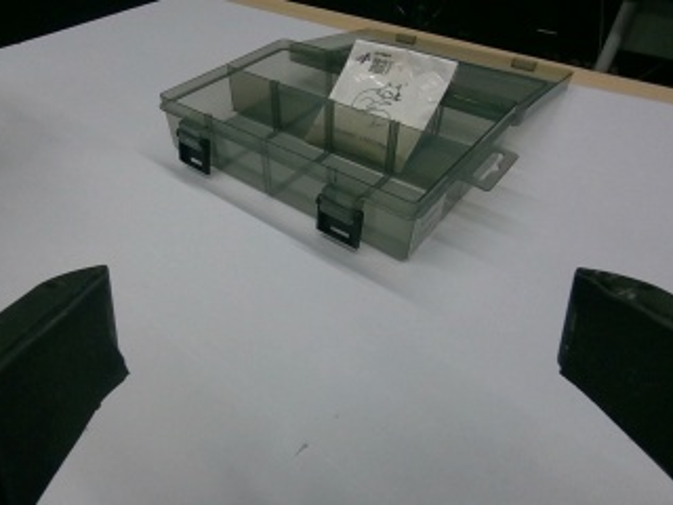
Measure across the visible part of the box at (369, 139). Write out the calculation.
Physical size ≈ 21.9 cm
Edges: (162, 97), (508, 168)
Size in the image = √((508 − 162)² + (168 − 97)²) = 353 px
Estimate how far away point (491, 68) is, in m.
0.40
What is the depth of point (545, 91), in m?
0.34
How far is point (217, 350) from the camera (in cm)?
20.9
